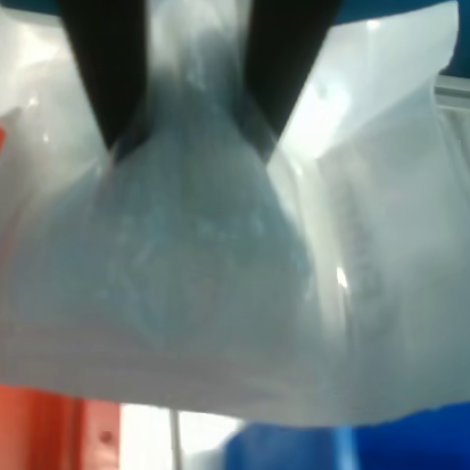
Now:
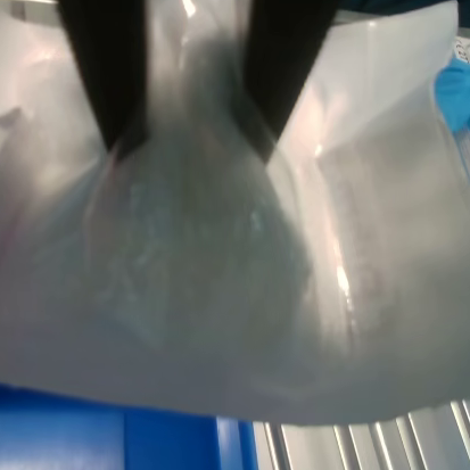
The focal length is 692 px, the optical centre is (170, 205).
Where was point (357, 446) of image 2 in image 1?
out of view
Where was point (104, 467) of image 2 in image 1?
out of view
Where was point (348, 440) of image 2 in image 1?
out of view
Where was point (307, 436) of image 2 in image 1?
out of view
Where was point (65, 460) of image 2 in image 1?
out of view
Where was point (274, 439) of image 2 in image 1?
out of view
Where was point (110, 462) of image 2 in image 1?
out of view
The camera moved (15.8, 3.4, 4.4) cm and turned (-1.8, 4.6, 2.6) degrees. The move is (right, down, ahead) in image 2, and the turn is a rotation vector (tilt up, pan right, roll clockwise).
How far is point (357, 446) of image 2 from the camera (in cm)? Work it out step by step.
Match in image 1: out of view, so can't triangulate
Estimated depth ≈ 37.1 cm
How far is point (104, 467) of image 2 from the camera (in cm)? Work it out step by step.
Match in image 1: out of view, so can't triangulate
Estimated depth ≈ 32.1 cm
